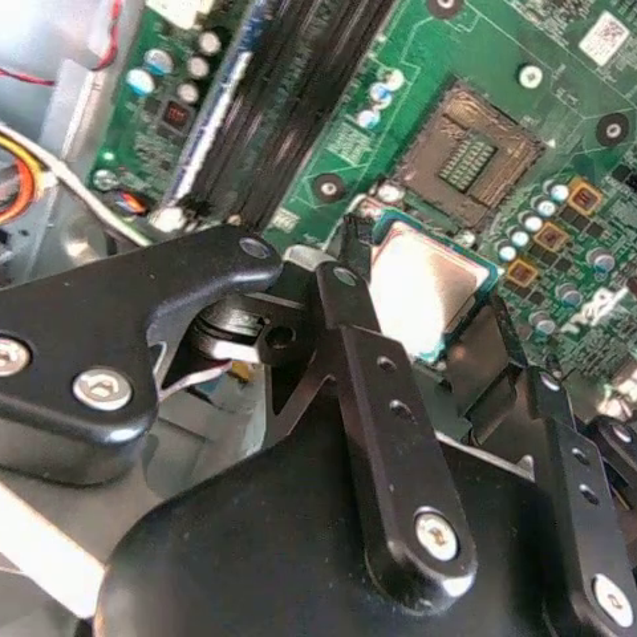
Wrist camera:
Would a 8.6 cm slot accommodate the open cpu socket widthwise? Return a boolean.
True
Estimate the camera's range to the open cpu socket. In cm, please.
19.1 cm.
